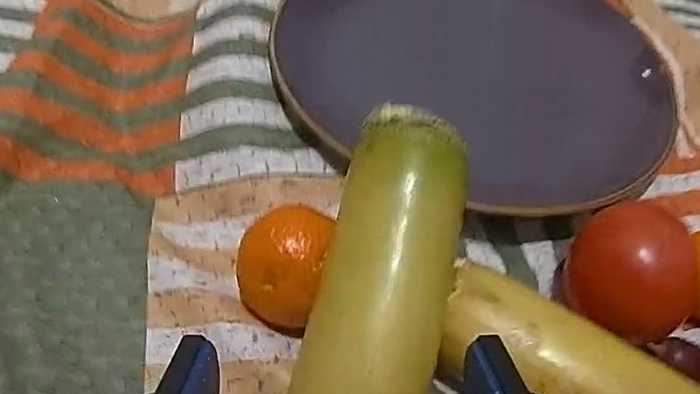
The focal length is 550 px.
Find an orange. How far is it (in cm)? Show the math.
Pixel: (285, 246)
Edge pixels: (264, 321), (294, 205)
Span in pixels = sqrt((294 - 264)**2 + (321 - 205)**2) = 120 px
Actual span ~ 3.6 cm
Distance from the camera = focal length * actual span / span in pixels = 550 * 3.6 / 120 = 16.5 cm
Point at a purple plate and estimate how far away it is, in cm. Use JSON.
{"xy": [558, 96], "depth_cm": 24.4}
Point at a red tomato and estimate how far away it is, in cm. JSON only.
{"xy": [634, 258], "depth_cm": 15.3}
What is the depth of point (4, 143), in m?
0.184
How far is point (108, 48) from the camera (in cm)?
24.4
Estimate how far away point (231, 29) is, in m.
0.237
